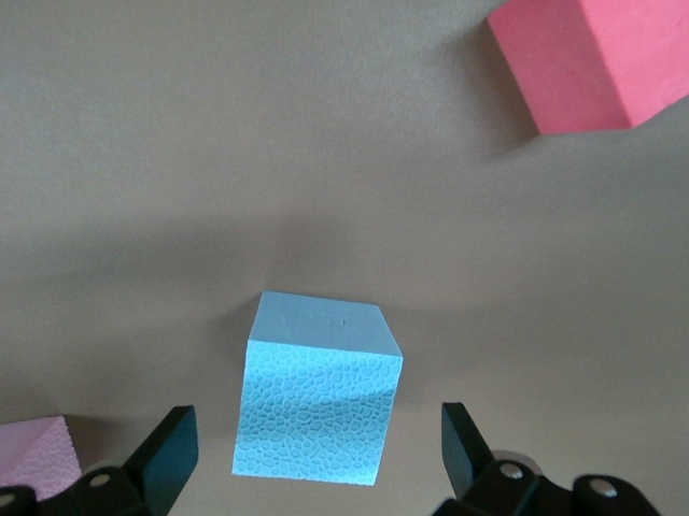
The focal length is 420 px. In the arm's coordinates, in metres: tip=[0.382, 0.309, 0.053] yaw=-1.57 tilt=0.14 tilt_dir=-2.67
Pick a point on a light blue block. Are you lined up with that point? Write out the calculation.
Light blue block: at (318, 402)
Where the gripper would land: (319, 411)
Error right in the image ≈ 0.000 m
Error up in the image ≈ 0.006 m
Image right, in the arm's axes = (cos(yaw), sin(yaw)) = (cos(-1.57), sin(-1.57)) = (0.001, -1.000)
Image up, in the arm's axes = (-sin(yaw), cos(yaw)) = (1.000, 0.001)
Move = error right · image right + error up · image up = 0.000 · (0.001, -1.000) + 0.006 · (1.000, 0.001) = (0.006, 0.000) m
Target = tip + move = (0.382, 0.309) + (0.006, 0.000) = (0.388, 0.309) m
Distance to move = √(0.006² + 0.000²) = 0.006 m
Lined up (within 0.02 m)? 0.006 < 0.02, so yes
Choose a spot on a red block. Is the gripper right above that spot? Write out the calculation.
Red block: at (592, 60)
Where the gripper would land: (319, 411)
Error right in the image ≈ 0.100 m
Error up in the image ≈ 0.130 m
Image right, in the arm's axes = (cos(yaw), sin(yaw)) = (cos(-1.57), sin(-1.57)) = (0.001, -1.000)
Image up, in the arm's axes = (-sin(yaw), cos(yaw)) = (1.000, 0.001)
Move = error right · image right + error up · image up = 0.100 · (0.001, -1.000) + 0.130 · (1.000, 0.001) = (0.130, -0.100) m
Target = tip + move = (0.382, 0.309) + (0.130, -0.100) = (0.512, 0.209) m
Distance to move = √(0.130² + (-0.100)²) = 0.164 m
Lined up (within 0.02 m)? 0.164 ≥ 0.02, so no
